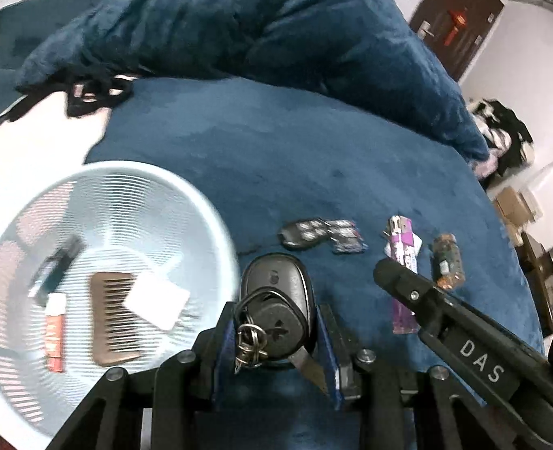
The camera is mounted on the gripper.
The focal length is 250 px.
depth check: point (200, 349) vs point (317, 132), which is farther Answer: Point (317, 132).
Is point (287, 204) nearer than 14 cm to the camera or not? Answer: No.
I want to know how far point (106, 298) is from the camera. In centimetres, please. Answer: 18.5 cm.
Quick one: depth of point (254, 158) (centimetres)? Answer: 37.4 cm.
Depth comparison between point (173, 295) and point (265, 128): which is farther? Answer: Point (265, 128).
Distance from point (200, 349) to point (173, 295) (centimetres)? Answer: 12.7 cm.
